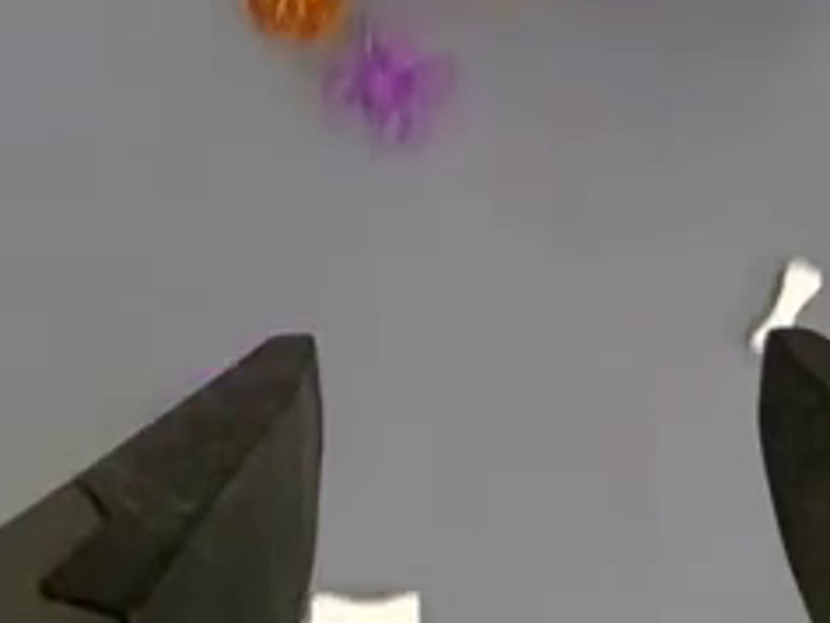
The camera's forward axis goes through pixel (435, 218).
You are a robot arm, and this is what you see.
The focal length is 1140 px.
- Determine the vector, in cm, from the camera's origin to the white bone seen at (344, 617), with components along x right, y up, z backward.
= [-2.0, -9.2, -25.5]
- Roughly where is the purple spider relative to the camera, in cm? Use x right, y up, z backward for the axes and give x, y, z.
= [-1.0, 3.1, -26.7]
